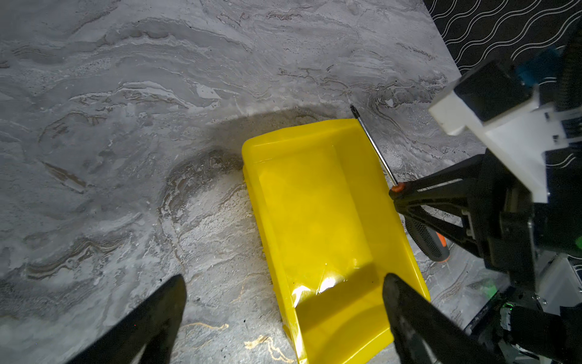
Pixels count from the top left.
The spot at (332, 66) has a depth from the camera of 39.7 centimeters.
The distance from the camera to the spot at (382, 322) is 23.4 centimeters.
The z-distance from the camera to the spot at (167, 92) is 28.3 centimeters.
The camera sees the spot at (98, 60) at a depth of 26.5 centimeters.
